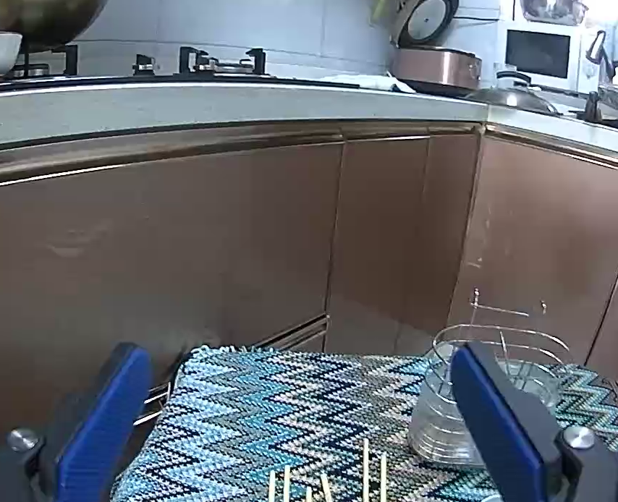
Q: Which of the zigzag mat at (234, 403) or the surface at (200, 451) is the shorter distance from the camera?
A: surface at (200, 451)
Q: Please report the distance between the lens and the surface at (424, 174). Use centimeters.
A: 90.5
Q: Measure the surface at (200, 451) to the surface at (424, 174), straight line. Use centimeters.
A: 70.6
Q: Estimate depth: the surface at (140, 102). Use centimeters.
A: 40.0
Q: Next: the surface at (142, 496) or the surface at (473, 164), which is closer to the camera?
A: surface at (142, 496)
